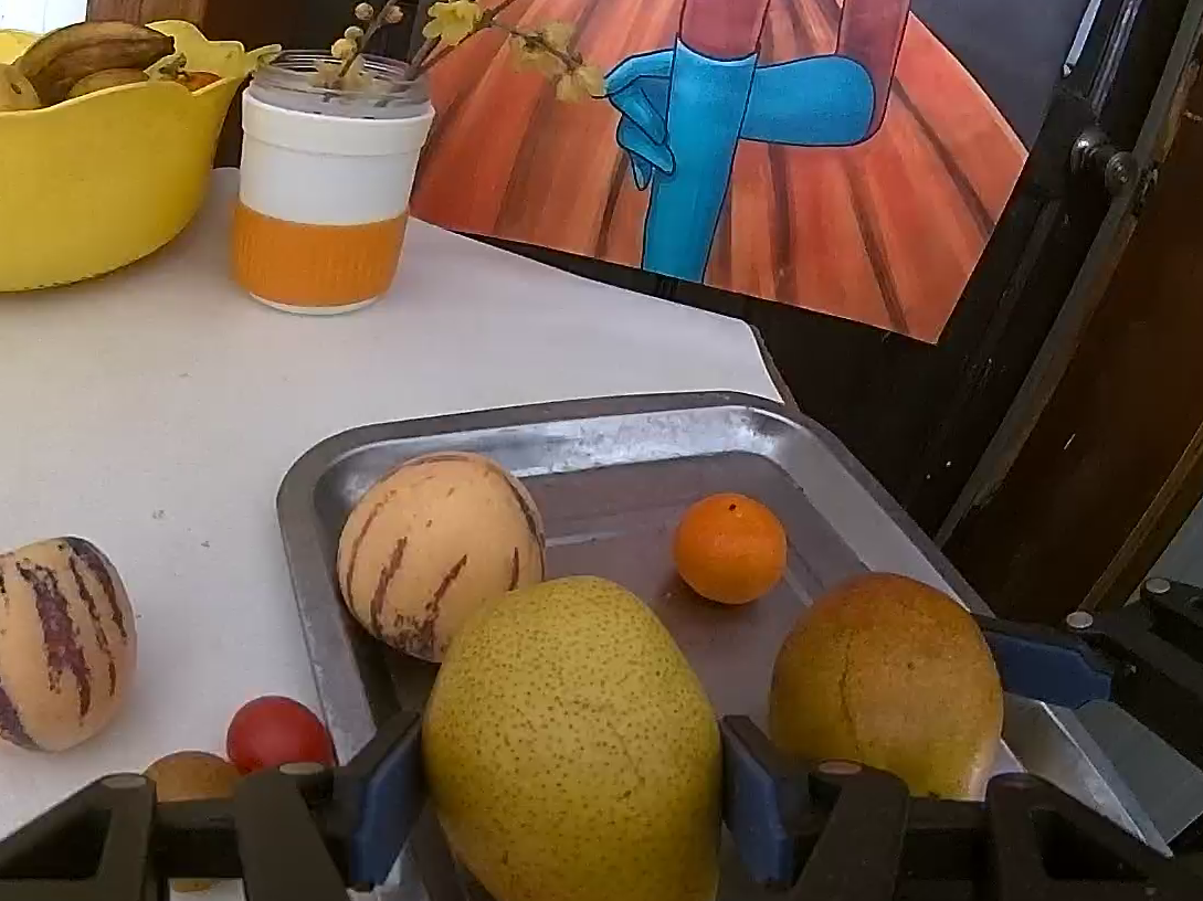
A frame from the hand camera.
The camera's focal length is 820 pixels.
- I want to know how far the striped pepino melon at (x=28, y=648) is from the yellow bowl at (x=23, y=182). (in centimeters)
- Around 21.0 cm.
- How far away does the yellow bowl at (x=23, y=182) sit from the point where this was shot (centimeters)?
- Around 23.5 cm.
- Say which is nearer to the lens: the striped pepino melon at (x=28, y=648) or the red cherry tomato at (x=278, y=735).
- The striped pepino melon.
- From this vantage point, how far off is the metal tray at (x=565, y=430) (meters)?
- Around 0.277 m.
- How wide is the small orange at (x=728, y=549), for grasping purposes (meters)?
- Around 0.034 m.
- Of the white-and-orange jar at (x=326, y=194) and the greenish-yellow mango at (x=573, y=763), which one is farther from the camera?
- The white-and-orange jar.
